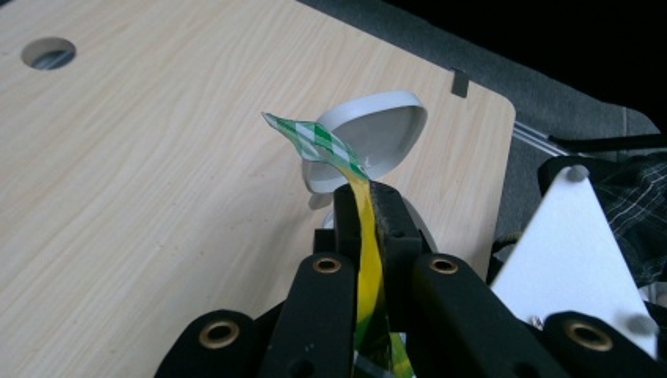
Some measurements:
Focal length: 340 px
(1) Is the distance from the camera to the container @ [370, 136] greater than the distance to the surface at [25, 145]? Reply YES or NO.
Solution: NO
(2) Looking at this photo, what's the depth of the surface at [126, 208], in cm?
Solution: 30.3 cm
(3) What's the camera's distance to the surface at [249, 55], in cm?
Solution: 41.5 cm
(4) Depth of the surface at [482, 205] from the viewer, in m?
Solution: 0.381 m
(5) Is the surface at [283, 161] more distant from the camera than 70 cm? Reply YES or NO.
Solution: NO
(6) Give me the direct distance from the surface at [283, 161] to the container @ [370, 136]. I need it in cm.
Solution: 16.6 cm
